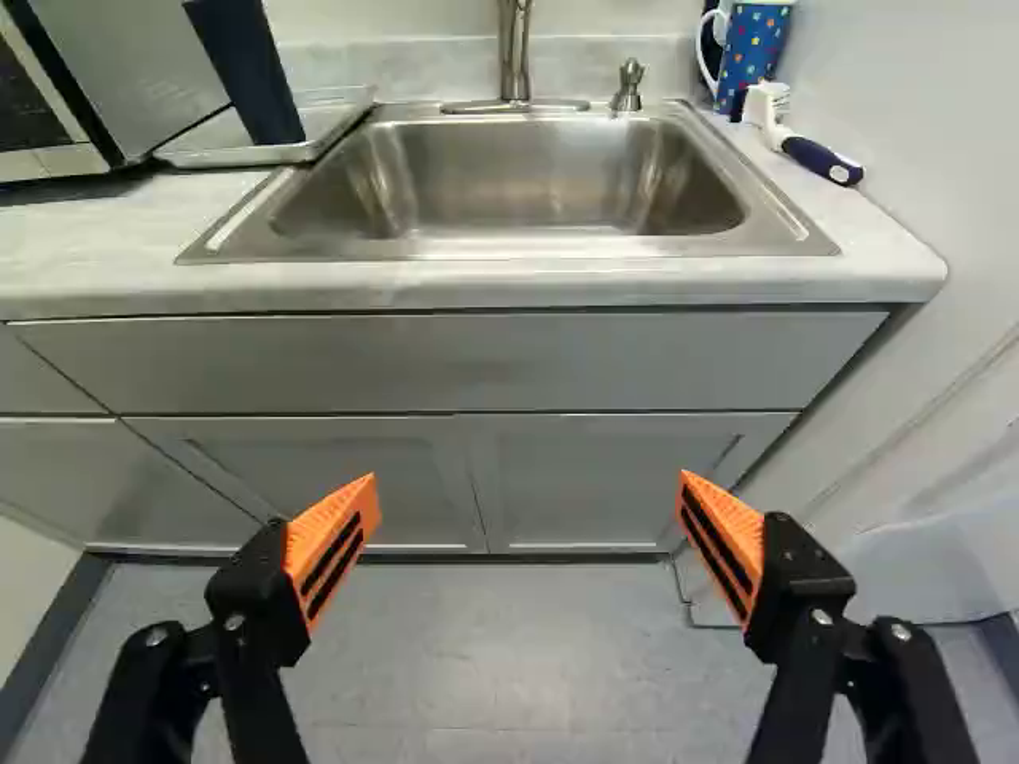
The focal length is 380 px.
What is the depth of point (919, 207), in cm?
34.1
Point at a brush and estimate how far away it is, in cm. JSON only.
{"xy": [820, 156], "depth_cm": 42.6}
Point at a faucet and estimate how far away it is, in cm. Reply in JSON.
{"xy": [513, 54], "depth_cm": 54.6}
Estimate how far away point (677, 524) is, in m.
0.712
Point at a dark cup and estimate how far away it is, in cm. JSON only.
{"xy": [247, 72], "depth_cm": 41.3}
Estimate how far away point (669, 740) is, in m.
0.682
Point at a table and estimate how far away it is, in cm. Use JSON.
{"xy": [112, 239], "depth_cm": 37.4}
